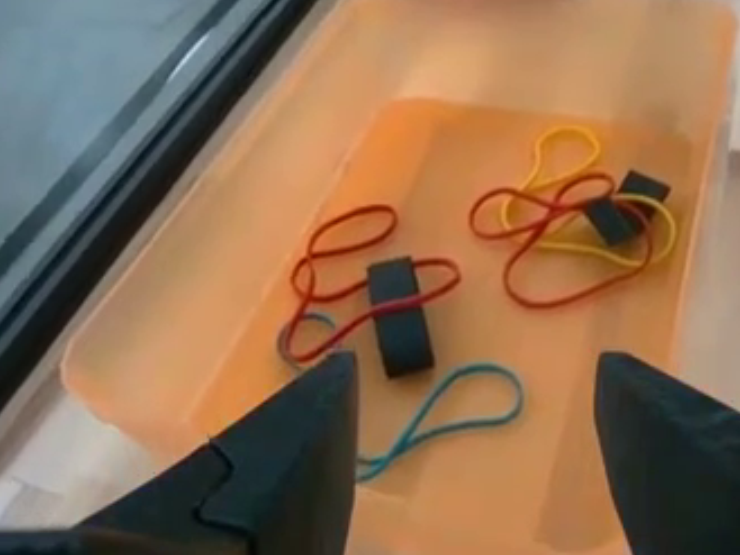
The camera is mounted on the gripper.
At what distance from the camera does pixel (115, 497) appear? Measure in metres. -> 0.283
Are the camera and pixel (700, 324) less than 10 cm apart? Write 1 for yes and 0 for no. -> 0
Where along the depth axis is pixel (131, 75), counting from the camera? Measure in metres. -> 2.136
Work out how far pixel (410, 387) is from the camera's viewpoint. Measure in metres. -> 0.285
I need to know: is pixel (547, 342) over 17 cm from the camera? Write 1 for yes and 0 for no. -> 1
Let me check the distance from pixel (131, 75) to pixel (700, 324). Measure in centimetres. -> 211.8
